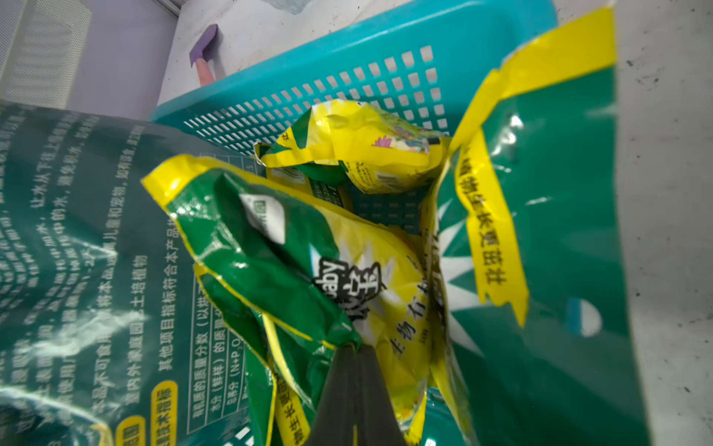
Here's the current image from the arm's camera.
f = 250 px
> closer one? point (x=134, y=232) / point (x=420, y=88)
point (x=134, y=232)
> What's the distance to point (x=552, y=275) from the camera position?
about 62 mm
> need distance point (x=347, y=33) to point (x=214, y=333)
about 171 mm
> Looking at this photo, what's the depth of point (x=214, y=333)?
about 124 mm
